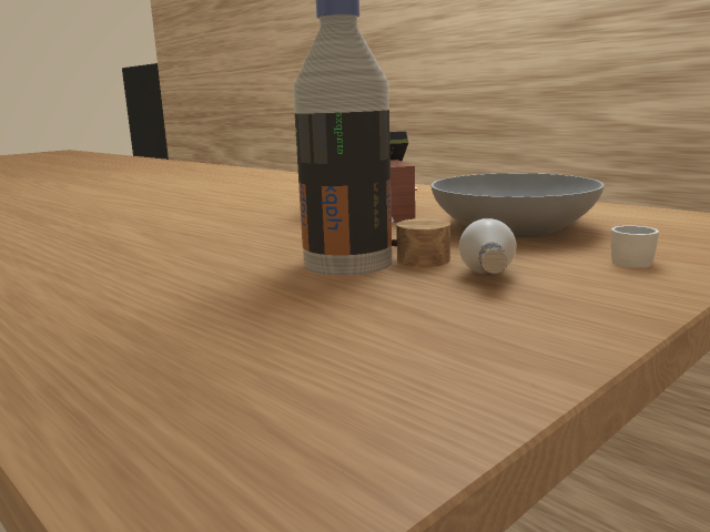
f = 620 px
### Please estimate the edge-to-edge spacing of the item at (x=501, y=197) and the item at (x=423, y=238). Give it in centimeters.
5

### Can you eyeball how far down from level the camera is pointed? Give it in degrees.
15

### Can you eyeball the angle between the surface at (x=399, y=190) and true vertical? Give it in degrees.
0

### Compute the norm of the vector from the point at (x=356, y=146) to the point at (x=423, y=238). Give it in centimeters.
8

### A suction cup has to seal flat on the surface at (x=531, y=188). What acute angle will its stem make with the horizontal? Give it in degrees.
34

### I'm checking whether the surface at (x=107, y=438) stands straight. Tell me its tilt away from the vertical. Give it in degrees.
90

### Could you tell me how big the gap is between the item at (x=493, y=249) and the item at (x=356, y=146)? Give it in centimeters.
5

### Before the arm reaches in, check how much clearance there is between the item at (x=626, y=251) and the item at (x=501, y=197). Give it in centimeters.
5

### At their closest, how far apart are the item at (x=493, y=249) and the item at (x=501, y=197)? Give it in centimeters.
6

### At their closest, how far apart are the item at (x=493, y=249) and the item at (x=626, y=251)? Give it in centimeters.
7

